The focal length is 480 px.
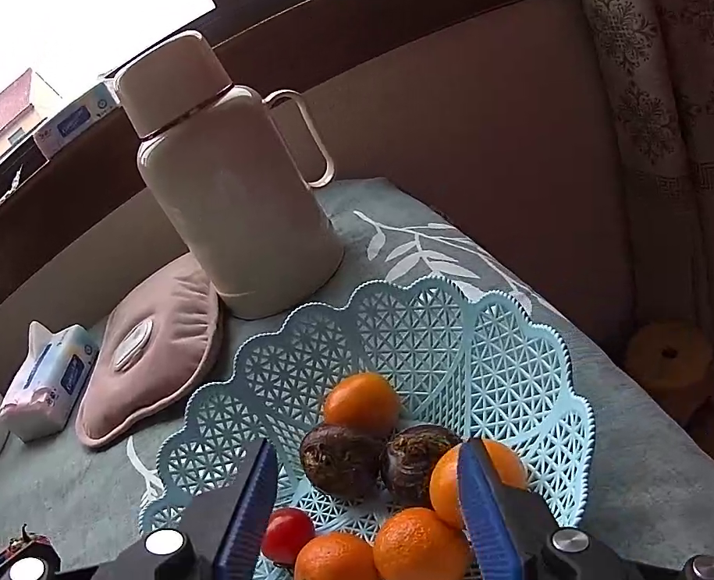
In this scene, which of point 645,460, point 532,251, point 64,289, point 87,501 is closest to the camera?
point 645,460

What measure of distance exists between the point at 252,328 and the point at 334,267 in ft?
0.295

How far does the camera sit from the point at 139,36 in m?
0.639

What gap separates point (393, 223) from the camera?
449mm

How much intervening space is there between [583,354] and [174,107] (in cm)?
33.3

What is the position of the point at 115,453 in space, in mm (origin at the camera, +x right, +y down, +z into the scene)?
(-201, 131, 346)

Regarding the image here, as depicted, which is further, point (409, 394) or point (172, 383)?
point (172, 383)

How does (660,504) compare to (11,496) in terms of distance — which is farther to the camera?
(11,496)

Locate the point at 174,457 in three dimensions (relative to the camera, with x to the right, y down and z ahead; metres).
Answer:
(-0.103, 0.092, 0.243)

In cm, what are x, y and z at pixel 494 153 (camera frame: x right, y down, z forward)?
(21.9, -22.3, 73.1)

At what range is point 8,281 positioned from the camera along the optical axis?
0.578 metres

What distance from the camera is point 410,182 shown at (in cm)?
71.3

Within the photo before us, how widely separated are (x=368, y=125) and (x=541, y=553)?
65.4cm

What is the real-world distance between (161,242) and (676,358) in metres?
0.966

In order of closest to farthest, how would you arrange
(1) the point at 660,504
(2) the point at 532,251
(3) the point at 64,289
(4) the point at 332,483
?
1. (1) the point at 660,504
2. (4) the point at 332,483
3. (3) the point at 64,289
4. (2) the point at 532,251

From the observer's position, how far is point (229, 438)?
10.44 inches

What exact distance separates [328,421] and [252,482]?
14.6 centimetres

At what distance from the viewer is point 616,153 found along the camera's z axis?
79.7 cm

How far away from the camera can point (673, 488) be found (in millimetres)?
159

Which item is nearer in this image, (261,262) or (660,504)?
(660,504)

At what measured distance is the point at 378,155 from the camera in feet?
2.236

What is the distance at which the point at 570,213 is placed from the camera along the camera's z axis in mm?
823

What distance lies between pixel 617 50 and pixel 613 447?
69.2 cm
